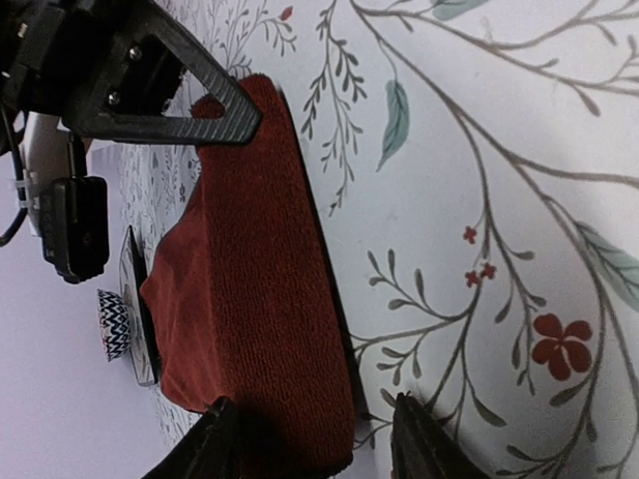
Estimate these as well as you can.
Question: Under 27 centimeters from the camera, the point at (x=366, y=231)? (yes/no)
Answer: Yes.

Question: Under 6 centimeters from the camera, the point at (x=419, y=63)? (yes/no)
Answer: No.

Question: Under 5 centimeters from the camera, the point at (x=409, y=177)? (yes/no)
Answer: No.

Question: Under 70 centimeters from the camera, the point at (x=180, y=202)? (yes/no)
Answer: Yes.

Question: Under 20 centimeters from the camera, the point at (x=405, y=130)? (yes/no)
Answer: Yes.

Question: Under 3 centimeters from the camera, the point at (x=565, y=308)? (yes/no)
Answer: No.

